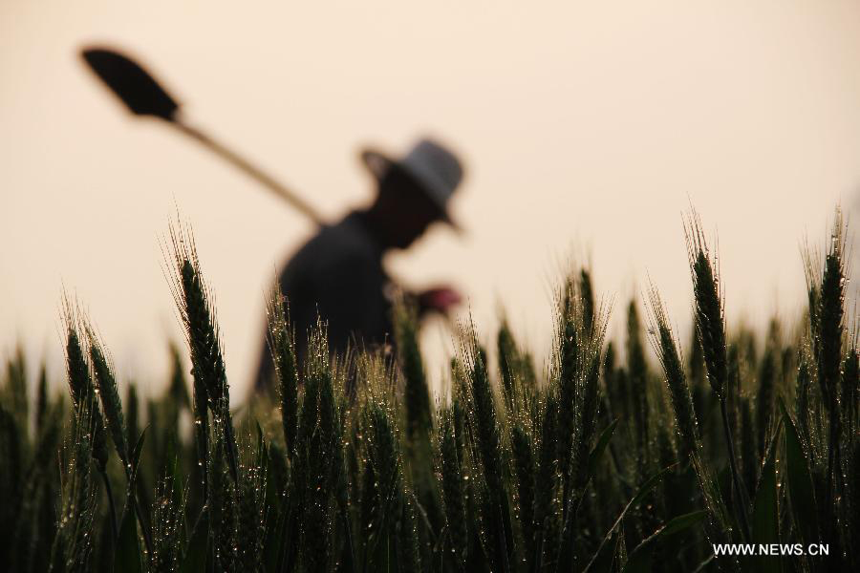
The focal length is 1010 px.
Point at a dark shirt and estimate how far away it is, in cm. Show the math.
Position in the image: (337, 289)
Opposite edges: (263, 385), (364, 213)
Size in the image = √((364 - 263)² + (385 - 213)²) = 199 px
Real size ≈ 56.6 cm
Distance from the camera = focal length × real size / size in the image = 1010 × 56.6 / 199 = 287.3 cm
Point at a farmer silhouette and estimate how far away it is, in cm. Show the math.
Position in the image: (362, 250)
Opposite edges: (265, 386), (446, 149)
Size in the image = √((446 - 265)² + (386 - 149)²) = 298 px
Real size ≈ 88.1 cm
Distance from the camera = focal length × real size / size in the image = 1010 × 88.1 / 298 = 298.6 cm
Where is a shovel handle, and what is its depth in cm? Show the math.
Position in the image: (248, 169)
Opposite edges: (174, 119), (323, 222)
Size in the image = √((323 - 174)² + (222 - 119)²) = 181 px
Real size ≈ 61.3 cm
Distance from the camera = focal length × real size / size in the image = 1010 × 61.3 / 181 = 342.1 cm
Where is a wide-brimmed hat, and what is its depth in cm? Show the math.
Position in the image: (423, 171)
Opposite edges: (364, 149), (457, 185)
Size in the image = √((457 - 364)² + (185 - 149)²) = 100 px
Real size ≈ 33.7 cm
Distance from the camera = focal length × real size / size in the image = 1010 × 33.7 / 100 = 340.4 cm
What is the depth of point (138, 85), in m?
3.08
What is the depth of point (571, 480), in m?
1.57
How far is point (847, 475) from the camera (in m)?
1.58
